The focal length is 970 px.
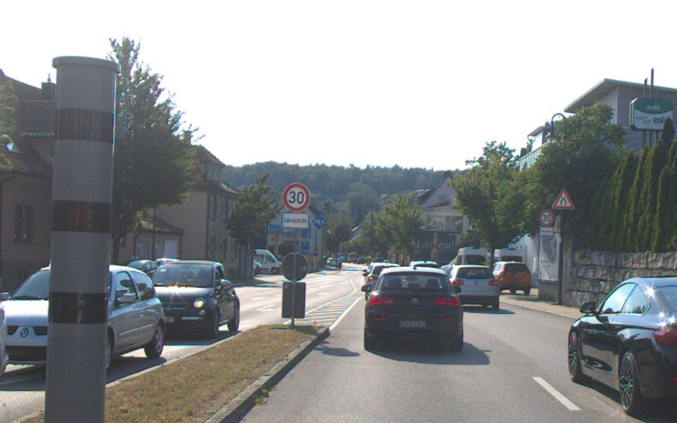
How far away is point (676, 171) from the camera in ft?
90.8

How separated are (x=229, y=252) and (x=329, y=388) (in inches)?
2634

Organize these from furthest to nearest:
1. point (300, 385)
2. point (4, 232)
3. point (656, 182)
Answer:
point (4, 232) > point (656, 182) > point (300, 385)

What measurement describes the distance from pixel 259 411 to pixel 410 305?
6.71 metres

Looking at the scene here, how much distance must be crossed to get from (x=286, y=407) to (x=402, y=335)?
6131 millimetres

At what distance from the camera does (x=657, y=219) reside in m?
28.6

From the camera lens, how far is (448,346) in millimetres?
16077

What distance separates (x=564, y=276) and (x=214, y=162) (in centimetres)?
4409

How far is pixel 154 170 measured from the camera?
4434 centimetres

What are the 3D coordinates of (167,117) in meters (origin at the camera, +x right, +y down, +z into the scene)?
(-7.93, -4.14, 46.48)

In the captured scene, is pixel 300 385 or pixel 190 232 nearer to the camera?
pixel 300 385

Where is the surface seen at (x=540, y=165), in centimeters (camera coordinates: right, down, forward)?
(780, -170, 3723)

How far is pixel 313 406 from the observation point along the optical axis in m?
10.2

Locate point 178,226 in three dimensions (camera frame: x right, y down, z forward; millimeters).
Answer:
(-11590, 1067, 72157)

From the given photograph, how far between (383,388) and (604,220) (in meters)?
23.5

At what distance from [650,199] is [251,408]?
869 inches

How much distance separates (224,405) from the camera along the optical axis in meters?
9.48

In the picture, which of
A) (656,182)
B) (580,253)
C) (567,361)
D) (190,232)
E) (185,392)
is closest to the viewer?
(185,392)

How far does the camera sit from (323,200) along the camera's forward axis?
70.0 ft

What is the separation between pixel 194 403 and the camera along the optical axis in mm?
9494

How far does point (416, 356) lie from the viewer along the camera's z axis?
53.4 ft

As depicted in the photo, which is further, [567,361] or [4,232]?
[4,232]

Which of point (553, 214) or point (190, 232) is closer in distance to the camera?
point (553, 214)
